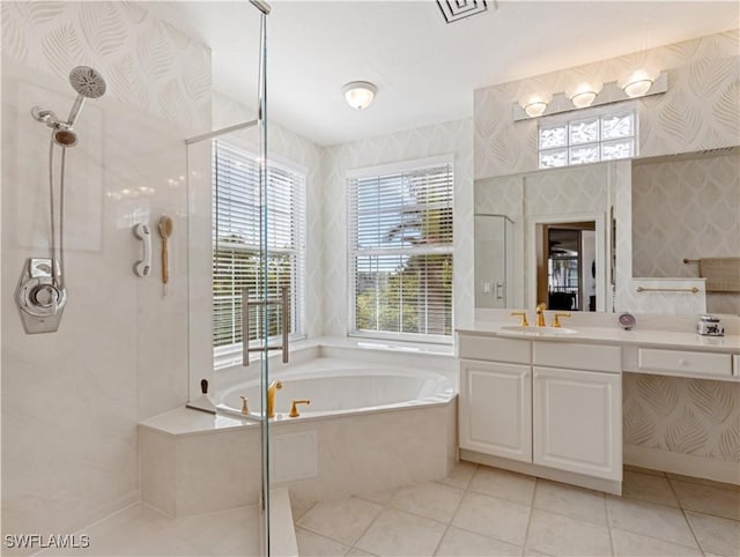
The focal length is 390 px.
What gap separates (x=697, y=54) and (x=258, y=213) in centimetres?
265

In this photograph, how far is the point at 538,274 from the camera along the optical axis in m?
2.66

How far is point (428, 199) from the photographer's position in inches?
137

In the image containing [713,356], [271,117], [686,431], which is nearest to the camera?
[713,356]

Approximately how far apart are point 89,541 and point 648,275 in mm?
3135

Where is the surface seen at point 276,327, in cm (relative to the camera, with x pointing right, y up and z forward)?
(-55, -29, 229)

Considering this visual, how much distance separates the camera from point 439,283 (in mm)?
3414

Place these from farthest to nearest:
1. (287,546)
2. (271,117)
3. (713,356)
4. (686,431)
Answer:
(271,117) → (686,431) → (713,356) → (287,546)

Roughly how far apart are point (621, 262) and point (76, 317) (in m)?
2.94

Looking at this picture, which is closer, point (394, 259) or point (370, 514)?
point (370, 514)

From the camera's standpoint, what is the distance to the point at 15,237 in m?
1.41

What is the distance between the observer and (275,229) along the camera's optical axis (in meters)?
3.45

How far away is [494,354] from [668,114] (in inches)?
70.0

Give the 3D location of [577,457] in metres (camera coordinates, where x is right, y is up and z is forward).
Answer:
(1.15, -0.99, 2.13)

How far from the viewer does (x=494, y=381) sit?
2363 mm

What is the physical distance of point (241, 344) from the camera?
6.17 feet

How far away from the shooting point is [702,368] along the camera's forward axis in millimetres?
1895

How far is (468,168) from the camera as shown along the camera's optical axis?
3266 millimetres

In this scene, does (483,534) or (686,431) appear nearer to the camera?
(483,534)

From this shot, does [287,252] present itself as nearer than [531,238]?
No

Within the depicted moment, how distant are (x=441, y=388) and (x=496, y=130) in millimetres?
1877

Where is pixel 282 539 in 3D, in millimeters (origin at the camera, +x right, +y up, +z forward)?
(-362, -1082, 1600)

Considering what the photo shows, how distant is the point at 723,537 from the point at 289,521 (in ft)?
6.47
